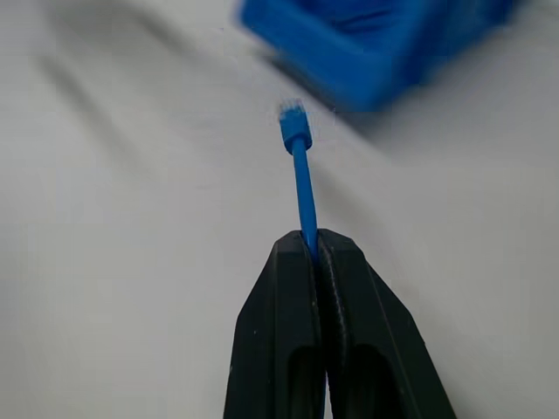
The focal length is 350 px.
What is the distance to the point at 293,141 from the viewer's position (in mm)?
120

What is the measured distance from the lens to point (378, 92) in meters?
0.181

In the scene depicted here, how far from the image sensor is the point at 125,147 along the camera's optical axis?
0.766ft

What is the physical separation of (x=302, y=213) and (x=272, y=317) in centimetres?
3.9

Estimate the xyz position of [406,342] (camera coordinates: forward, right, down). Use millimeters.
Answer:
(61, 23, 24)

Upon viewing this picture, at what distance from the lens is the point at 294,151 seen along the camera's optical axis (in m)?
0.117

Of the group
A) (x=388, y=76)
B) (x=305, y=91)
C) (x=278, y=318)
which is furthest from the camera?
(x=305, y=91)

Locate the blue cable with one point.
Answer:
[301, 178]

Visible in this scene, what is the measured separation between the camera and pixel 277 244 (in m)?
0.083

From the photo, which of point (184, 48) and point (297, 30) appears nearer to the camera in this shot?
point (297, 30)

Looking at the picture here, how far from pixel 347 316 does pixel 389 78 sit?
15.5 centimetres

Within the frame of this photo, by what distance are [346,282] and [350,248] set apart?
11 mm

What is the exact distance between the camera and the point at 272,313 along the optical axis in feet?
0.214

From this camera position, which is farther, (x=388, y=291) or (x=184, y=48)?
(x=184, y=48)

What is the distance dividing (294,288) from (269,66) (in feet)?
0.722

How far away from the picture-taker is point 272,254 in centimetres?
8.0

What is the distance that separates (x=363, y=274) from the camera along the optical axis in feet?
0.232

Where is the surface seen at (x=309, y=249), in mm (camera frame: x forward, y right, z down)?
(86, 9, 10)
